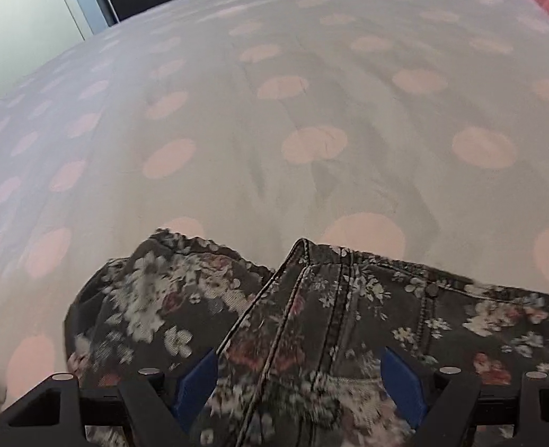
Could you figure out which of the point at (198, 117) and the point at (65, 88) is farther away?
point at (65, 88)
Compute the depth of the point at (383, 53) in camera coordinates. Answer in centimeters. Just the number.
52.4
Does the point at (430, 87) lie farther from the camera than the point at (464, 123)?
Yes.
